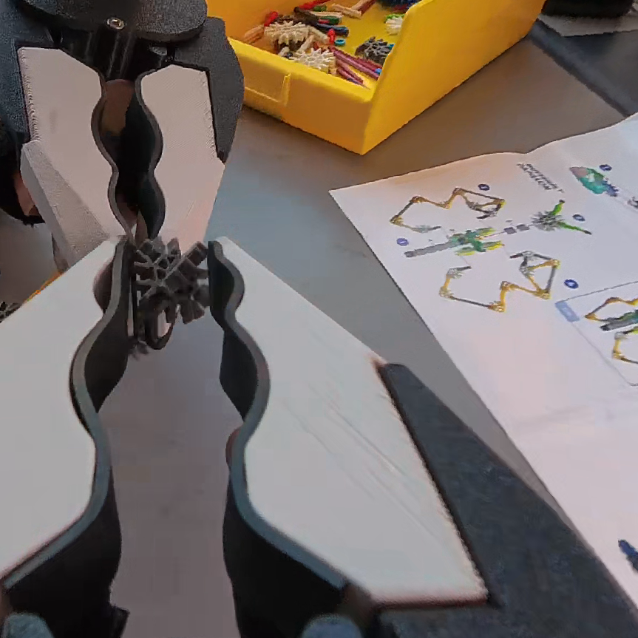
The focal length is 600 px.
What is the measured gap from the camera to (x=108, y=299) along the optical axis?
4.27 inches

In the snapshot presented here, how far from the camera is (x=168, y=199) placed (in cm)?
16.7

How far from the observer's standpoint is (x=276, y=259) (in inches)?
13.74

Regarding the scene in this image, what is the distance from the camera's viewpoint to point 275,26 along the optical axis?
1.744 feet

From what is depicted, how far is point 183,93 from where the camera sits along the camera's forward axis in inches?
7.54

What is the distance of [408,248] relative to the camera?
1.214 ft

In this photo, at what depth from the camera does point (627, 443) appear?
0.978 feet
